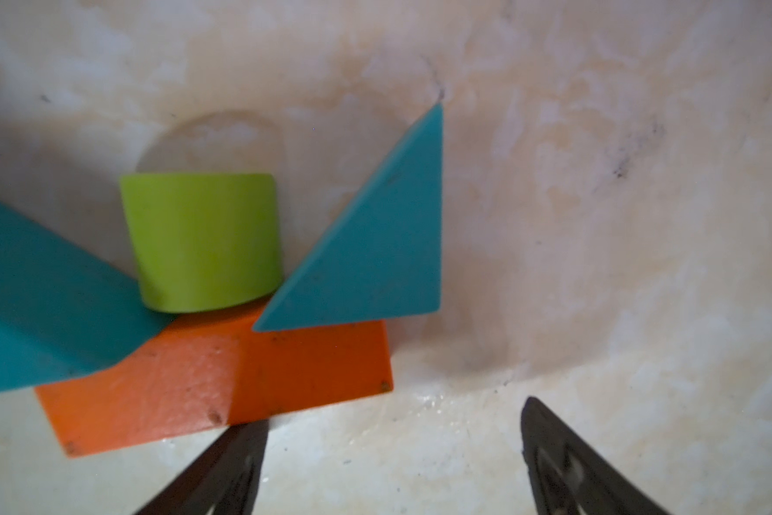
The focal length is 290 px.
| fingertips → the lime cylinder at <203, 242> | 7.5 cm |
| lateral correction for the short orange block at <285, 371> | 2.8 cm to the left |
